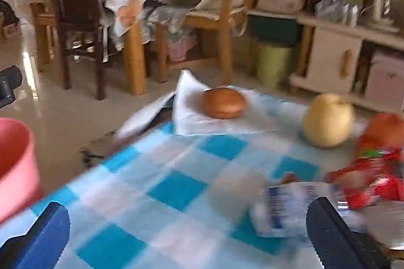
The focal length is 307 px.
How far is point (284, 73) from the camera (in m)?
1.606
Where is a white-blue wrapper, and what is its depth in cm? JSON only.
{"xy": [279, 215], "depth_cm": 28.5}
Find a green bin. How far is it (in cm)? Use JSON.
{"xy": [274, 63], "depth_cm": 159.4}
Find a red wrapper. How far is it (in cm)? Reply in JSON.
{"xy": [372, 180], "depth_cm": 30.4}
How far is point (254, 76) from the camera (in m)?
1.788
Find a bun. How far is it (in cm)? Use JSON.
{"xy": [224, 103], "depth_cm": 49.0}
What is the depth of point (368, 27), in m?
1.208
